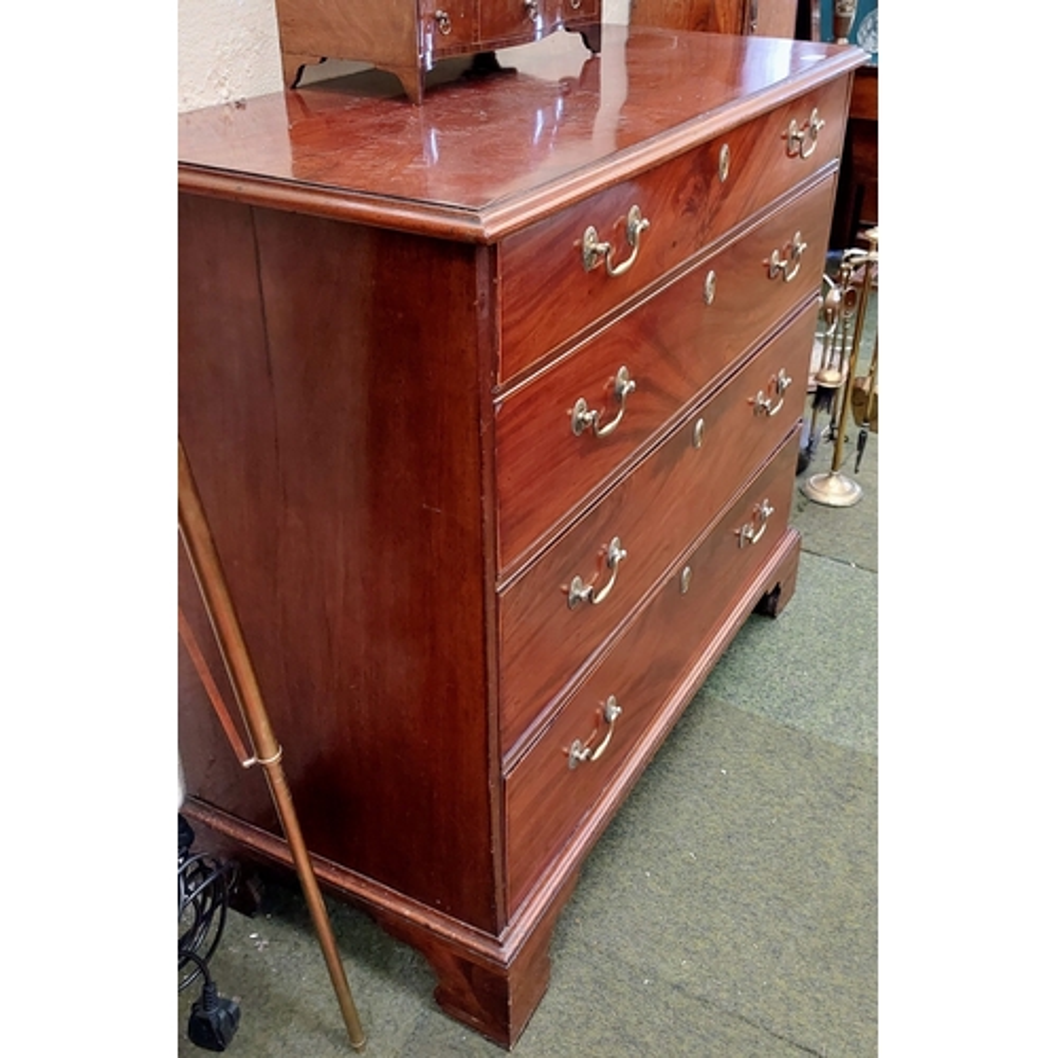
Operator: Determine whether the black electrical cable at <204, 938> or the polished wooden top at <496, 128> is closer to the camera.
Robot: The polished wooden top.
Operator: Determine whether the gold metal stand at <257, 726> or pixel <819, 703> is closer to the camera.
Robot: The gold metal stand at <257, 726>.
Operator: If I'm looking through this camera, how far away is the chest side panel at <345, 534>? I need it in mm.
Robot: 1915 millimetres.
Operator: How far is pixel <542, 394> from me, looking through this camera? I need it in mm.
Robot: 1826 millimetres.
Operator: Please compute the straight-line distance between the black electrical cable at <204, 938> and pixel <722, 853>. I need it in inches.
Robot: 31.7 inches.
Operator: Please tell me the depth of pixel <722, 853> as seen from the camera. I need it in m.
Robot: 2.489 metres.
